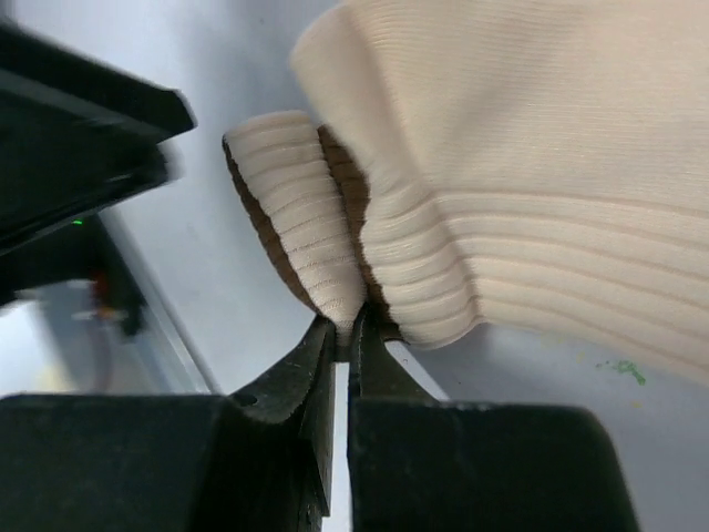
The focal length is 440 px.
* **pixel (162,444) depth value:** 3.1 cm
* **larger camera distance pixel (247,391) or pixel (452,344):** pixel (452,344)
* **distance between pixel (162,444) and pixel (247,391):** 4.8 cm
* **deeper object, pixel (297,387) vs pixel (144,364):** pixel (144,364)
